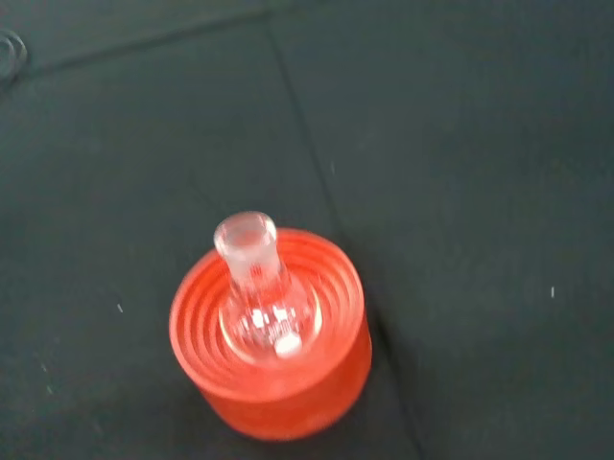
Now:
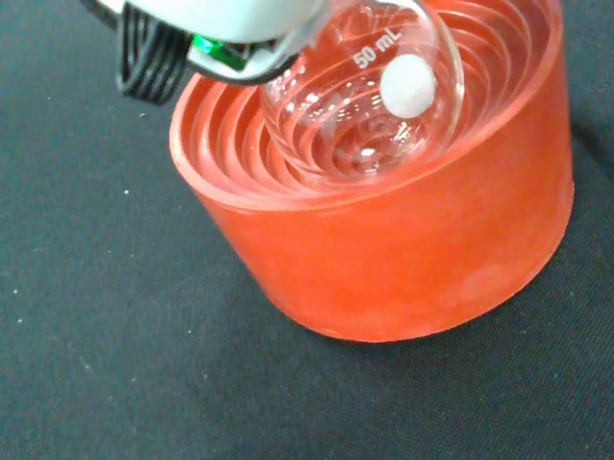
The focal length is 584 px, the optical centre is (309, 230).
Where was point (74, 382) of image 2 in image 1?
[93, 441]
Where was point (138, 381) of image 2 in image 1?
[132, 445]
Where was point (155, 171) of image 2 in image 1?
[142, 300]
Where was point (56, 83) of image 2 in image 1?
[64, 203]
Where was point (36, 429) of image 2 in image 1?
out of view
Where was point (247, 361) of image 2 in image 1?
[195, 441]
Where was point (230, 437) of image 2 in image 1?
out of view
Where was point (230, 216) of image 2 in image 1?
[202, 387]
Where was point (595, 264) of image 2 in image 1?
[370, 410]
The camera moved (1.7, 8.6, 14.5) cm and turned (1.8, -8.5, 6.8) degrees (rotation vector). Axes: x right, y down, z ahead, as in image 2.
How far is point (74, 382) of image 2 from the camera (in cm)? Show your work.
Same point in image 1: (93, 441)
Lens distortion: small
Without the rotation = (93, 441) rotated by (-1.8, 8.5, -6.8) degrees = (211, 472)
Shift in x = 211 - 74 = 137 px
Pixels from centre = 211 - 309 = -98 px
Depth = (focal length * move right - pixels from centre * move ahead) / shift = (584 * 1.7 - (-98) * 14.5) / 137 = (992.8 - (-1421)) / 137 = 2413.8 / 137 = 17.6 cm
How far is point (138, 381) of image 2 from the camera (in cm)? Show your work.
Same point in image 1: (132, 445)
Lens distortion: small
Without the rotation = (132, 445) rotated by (-1.8, 8.5, -6.8) degrees = (248, 473)
Shift in x = 248 - 138 = 110 px
Pixels from centre = 248 - 309 = -61 px
Depth = (focal length * move right - pixels from centre * move ahead) / shift = (584 * 1.7 - (-61) * 14.5) / 110 = (992.8 - (-884.5)) / 110 = 1877.3 / 110 = 17.1 cm
